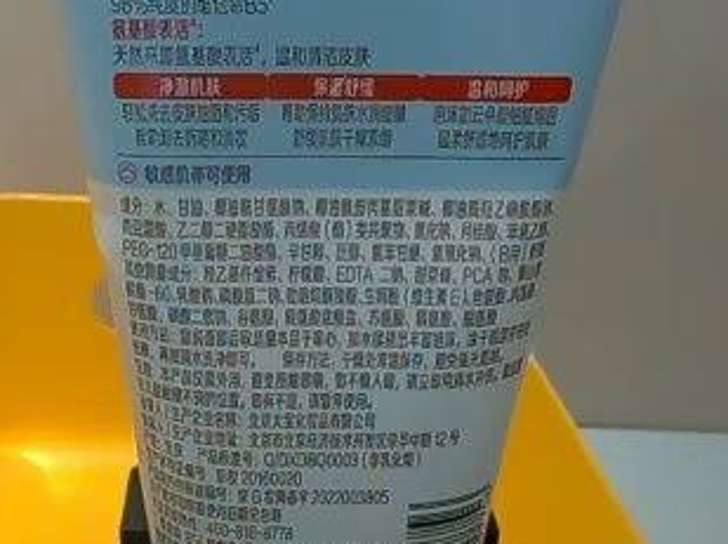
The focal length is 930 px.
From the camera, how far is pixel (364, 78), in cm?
9.4

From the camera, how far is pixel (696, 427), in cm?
49.5

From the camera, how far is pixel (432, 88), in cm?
9.5

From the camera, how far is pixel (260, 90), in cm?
9.3

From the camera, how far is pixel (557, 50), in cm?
9.3

